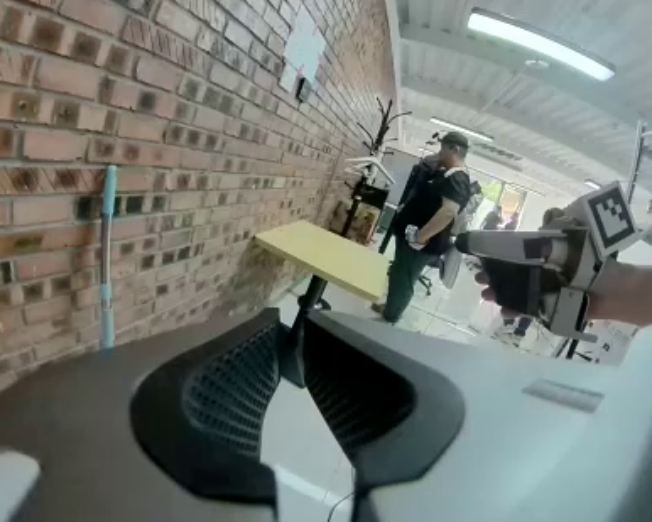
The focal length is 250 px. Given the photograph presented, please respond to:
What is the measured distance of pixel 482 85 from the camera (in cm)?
285.1

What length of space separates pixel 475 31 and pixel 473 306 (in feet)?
11.479

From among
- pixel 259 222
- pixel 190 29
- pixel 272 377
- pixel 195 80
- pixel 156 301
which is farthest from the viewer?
pixel 259 222

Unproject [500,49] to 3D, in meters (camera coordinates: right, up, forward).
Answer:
(1.984, 2.049, 1.869)

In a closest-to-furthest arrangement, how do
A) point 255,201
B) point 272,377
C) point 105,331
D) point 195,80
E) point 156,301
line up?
point 272,377 → point 195,80 → point 105,331 → point 156,301 → point 255,201

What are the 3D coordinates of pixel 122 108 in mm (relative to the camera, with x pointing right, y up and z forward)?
(-391, 273, 332)

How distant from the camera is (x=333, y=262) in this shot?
47.99 inches

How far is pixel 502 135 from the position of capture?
12.587 ft

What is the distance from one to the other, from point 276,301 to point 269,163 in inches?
52.87

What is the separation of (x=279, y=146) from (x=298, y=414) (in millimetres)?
1376

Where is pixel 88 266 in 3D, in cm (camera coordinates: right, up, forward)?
(-52.6, -4.5, 44.1)

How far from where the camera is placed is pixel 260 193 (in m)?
1.026

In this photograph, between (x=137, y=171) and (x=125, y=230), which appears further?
(x=125, y=230)

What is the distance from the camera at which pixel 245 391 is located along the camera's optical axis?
0.091 meters

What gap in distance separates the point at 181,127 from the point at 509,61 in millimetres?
3213

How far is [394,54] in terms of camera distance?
7.162ft

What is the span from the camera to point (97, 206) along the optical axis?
0.396m

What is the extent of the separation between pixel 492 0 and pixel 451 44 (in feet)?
2.651

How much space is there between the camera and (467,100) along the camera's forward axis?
10.931 feet

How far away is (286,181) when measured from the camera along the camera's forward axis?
1.196 metres

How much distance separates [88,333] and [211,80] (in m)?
0.753

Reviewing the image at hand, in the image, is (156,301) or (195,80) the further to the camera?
(156,301)

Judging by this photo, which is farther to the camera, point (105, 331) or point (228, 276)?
point (228, 276)
